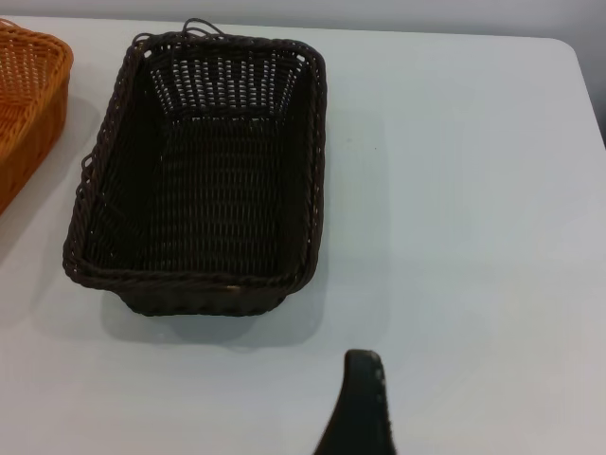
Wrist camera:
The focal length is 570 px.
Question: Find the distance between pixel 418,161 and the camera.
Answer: 0.613 m

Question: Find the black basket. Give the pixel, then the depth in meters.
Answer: 204,181, 0.584 m

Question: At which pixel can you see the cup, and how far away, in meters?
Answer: Not in the image

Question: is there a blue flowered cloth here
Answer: No

